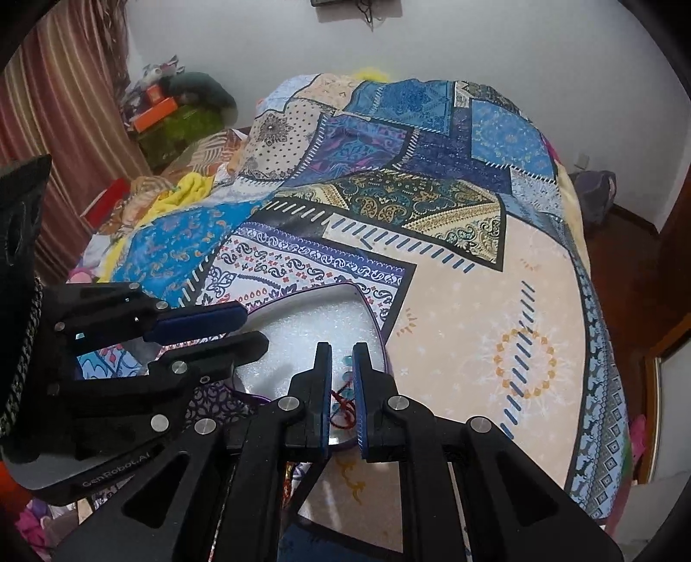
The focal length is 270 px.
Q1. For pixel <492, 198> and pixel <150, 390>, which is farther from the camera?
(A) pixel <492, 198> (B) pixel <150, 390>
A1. (A) pixel <492, 198>

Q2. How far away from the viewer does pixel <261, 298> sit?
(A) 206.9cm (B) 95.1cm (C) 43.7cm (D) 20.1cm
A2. (D) 20.1cm

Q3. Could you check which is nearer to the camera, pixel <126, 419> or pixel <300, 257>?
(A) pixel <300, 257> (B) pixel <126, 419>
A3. (B) pixel <126, 419>

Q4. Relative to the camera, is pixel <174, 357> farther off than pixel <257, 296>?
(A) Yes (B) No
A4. (B) No

